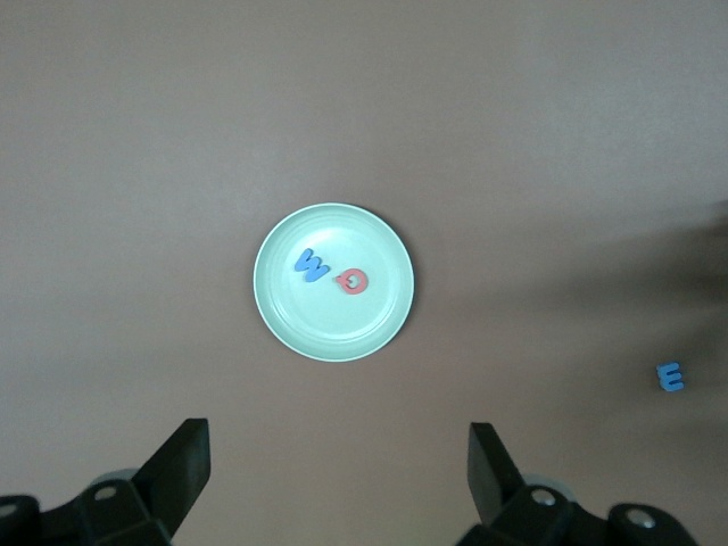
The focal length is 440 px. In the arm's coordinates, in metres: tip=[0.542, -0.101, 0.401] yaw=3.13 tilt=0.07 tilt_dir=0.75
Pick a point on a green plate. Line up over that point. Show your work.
Green plate: at (332, 275)
Going straight down, the gripper lands at: (376, 283)
Gap right in the picture ≈ -0.055 m
Gap up in the picture ≈ 0.010 m
Picture right, in the arm's axes = (cos(yaw), sin(yaw)) = (cos(3.13), sin(3.13)) = (-1.000, 0.012)
Picture up, in the arm's axes = (-sin(yaw), cos(yaw)) = (-0.012, -1.000)
Move = gap right × picture right + gap up × picture up = -0.055 × (-1.000, 0.012) + 0.010 × (-0.012, -1.000) = (0.055, -0.011) m
New position = tip + move = (0.542, -0.101) + (0.055, -0.011) = (0.597, -0.112) m
Distance to move = √(0.055² + (-0.011)²) = 0.056 m
Already lined up (within 0.02 m)? 0.056 ≥ 0.02, so no
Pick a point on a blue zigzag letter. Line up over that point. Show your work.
Blue zigzag letter: at (309, 264)
Going straight down, the gripper lands at: (376, 283)
Gap right in the picture ≈ -0.083 m
Gap up in the picture ≈ 0.025 m
Picture right, in the arm's axes = (cos(yaw), sin(yaw)) = (cos(3.13), sin(3.13)) = (-1.000, 0.012)
Picture up, in the arm's axes = (-sin(yaw), cos(yaw)) = (-0.012, -1.000)
Move = gap right × picture right + gap up × picture up = -0.083 × (-1.000, 0.012) + 0.025 × (-0.012, -1.000) = (0.083, -0.026) m
New position = tip + move = (0.542, -0.101) + (0.083, -0.026) = (0.625, -0.127) m
Distance to move = √(0.083² + (-0.026)²) = 0.087 m
Already lined up (within 0.02 m)? 0.087 ≥ 0.02, so no
